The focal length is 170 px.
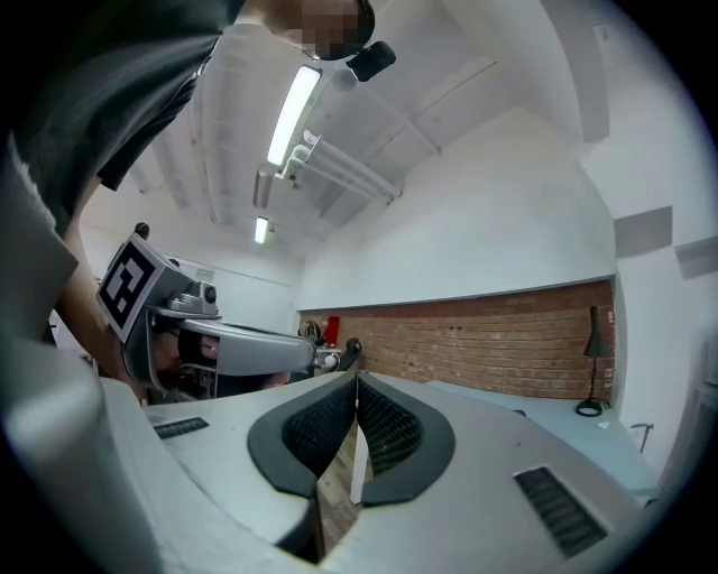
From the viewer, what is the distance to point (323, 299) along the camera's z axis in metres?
2.995

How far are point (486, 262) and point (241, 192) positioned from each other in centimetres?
331.8

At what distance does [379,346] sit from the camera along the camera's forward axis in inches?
73.93

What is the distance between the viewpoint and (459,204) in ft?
3.788

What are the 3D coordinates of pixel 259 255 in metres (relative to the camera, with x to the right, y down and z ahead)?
(-2.476, -0.867, 3.843)

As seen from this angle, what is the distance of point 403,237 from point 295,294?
3.394 meters

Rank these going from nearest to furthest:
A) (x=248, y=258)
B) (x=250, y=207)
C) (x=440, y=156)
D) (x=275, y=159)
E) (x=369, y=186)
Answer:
(x=440, y=156) → (x=275, y=159) → (x=369, y=186) → (x=250, y=207) → (x=248, y=258)

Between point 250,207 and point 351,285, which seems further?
point 250,207

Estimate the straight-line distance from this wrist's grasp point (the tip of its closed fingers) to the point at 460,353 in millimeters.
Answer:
1363

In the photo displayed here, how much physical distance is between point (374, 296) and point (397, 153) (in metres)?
1.701

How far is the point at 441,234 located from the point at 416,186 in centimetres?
68.2

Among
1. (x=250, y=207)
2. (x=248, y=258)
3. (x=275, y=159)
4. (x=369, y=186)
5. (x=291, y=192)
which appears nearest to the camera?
(x=275, y=159)

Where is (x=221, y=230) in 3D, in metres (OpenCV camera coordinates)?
(-3.317, -1.436, 3.324)

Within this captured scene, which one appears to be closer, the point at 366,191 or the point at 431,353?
the point at 431,353

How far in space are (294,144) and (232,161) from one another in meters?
1.088

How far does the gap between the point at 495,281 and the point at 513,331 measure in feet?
1.145

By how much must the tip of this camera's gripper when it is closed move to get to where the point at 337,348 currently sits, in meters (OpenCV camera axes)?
(-0.350, 0.888, 2.542)

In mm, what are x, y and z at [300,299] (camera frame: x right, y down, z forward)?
(-1505, 258, 4194)

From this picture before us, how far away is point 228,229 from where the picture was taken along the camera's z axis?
10.617 ft

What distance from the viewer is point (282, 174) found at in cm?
171.2

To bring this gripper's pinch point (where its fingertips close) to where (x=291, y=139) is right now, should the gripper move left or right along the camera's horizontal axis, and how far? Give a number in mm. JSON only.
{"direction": "left", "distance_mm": 684}

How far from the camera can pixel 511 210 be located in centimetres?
83.2

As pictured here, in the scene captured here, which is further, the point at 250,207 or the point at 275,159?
the point at 250,207

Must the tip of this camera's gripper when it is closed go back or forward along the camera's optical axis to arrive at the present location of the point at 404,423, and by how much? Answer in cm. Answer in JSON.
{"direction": "back", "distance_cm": 4.2}

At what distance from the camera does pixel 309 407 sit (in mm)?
67

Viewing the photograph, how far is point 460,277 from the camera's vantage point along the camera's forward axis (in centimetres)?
111.3

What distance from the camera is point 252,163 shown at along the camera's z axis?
1.721m
